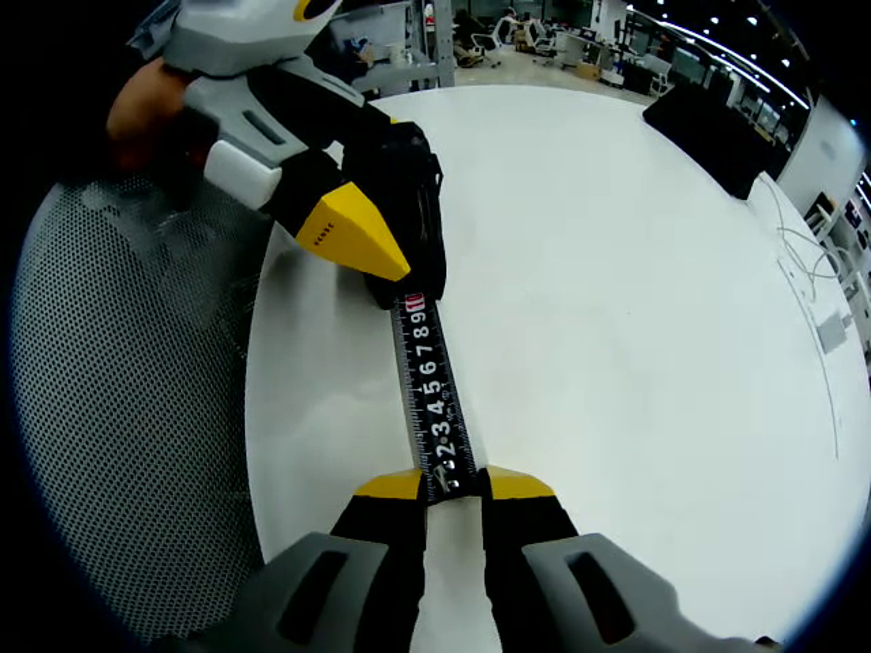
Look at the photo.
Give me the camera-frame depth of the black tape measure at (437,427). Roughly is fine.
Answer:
Approx. 12cm
